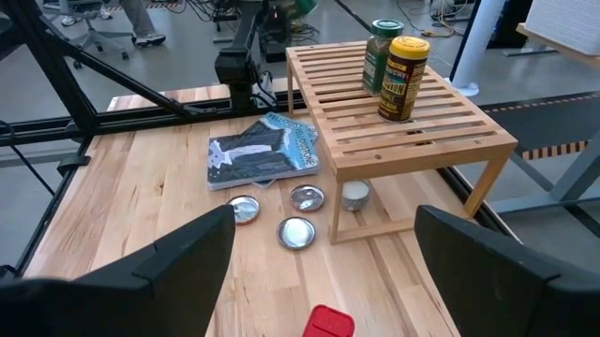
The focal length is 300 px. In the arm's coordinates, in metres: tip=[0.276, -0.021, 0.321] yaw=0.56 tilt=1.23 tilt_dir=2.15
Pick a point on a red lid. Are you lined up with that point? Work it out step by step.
Red lid: pixel (330, 323)
Where the gripper would land if lowered vertically: below the image
Offset right in the image ≈ 0.013 m
Offset up in the image ≈ 0.066 m
Image right, in the arm's axes = (cos(yaw), sin(yaw)) = (cos(0.56), sin(0.56)) = (0.847, 0.531)
Image up, in the arm's axes = (-sin(yaw), cos(yaw)) = (-0.531, 0.847)
Move = offset right × image right + offset up × image up = 0.013 × (0.847, 0.531) + 0.066 × (-0.531, 0.847) = (-0.024, 0.063) m
New position = tip + move = (0.276, -0.021) + (-0.024, 0.063) = (0.252, 0.042) m
Length of the move = √((-0.024)² + 0.063²) = 0.067 m
Lined up (within 0.02 m)? 0.067 ≥ 0.02, so no
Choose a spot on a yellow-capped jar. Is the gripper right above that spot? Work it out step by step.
Yellow-capped jar: pixel (409, 48)
Where the gripper would land if lowered vertically: below the image
Offset right in the image ≈ 0.123 m
Offset up in the image ≈ 0.311 m
Image right, in the arm's axes = (cos(yaw), sin(yaw)) = (cos(0.56), sin(0.56)) = (0.847, 0.531)
Image up, in the arm's axes = (-sin(yaw), cos(yaw)) = (-0.531, 0.847)
Move = offset right × image right + offset up × image up = 0.123 × (0.847, 0.531) + 0.311 × (-0.531, 0.847) = (-0.061, 0.329) m
New position = tip + move = (0.276, -0.021) + (-0.061, 0.329) = (0.215, 0.308) m
Length of the move = √((-0.061)² + 0.329²) = 0.335 m
Lined up (within 0.02 m)? 0.335 ≥ 0.02, so no
